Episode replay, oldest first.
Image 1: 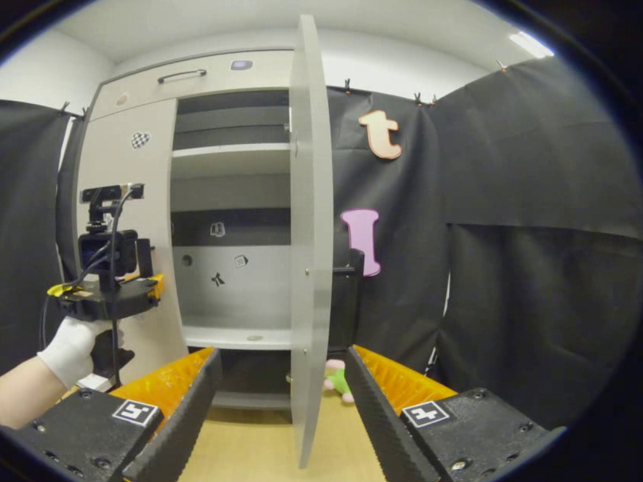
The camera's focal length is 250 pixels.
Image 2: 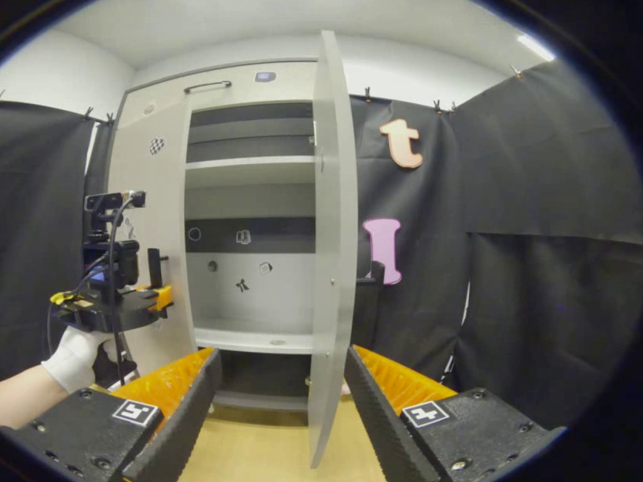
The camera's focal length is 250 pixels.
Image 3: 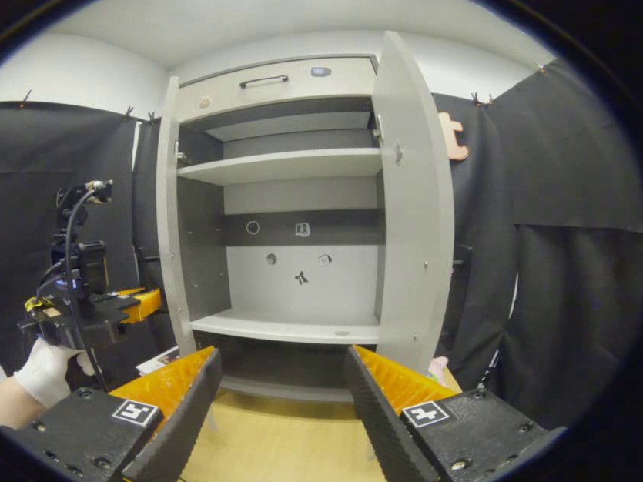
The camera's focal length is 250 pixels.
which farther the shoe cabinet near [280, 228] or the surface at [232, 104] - the shoe cabinet near [280, 228]
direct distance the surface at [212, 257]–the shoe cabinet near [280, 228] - 257 mm
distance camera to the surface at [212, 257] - 739 mm
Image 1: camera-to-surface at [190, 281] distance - 744 mm
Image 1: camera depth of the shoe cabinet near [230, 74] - 392 mm
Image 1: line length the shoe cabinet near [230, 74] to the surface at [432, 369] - 1689 mm
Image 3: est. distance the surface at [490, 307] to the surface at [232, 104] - 1353 mm
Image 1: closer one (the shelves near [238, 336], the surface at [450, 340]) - the shelves near [238, 336]
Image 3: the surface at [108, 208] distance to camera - 782 mm
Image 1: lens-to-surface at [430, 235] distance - 1073 mm
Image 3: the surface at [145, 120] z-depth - 961 mm
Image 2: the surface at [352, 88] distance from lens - 1039 mm
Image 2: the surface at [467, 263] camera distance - 1040 mm
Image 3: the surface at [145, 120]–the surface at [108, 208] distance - 640 mm
